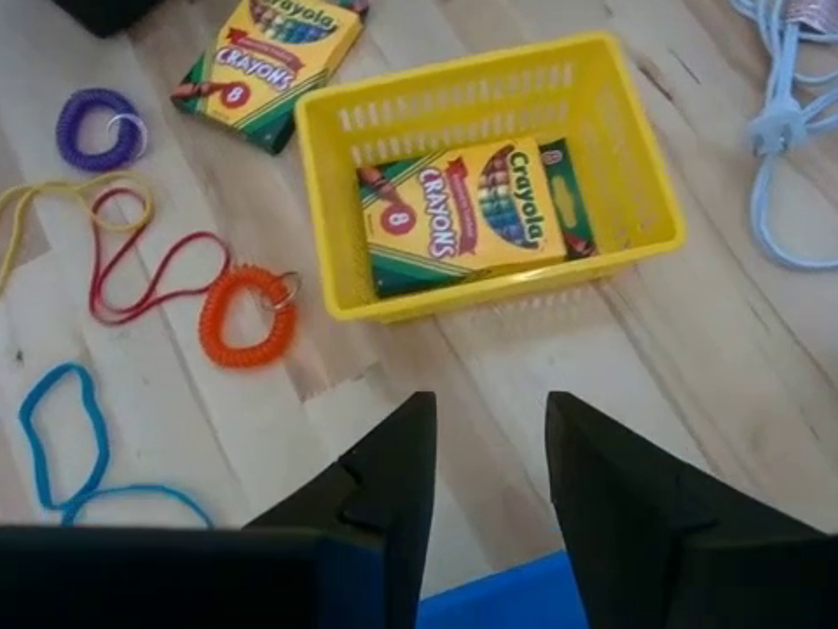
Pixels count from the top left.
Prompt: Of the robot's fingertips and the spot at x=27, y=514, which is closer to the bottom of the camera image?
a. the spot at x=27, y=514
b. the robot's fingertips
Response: a. the spot at x=27, y=514

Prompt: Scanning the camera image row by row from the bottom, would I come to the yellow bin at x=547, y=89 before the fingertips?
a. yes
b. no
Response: b. no

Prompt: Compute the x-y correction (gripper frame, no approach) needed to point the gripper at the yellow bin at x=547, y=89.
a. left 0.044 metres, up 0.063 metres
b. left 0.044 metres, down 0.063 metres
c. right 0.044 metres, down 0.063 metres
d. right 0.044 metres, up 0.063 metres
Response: d. right 0.044 metres, up 0.063 metres

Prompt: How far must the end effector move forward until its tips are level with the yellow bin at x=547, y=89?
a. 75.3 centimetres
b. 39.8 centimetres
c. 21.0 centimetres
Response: c. 21.0 centimetres

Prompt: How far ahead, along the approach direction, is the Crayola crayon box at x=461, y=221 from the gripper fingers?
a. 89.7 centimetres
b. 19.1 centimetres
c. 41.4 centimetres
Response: b. 19.1 centimetres

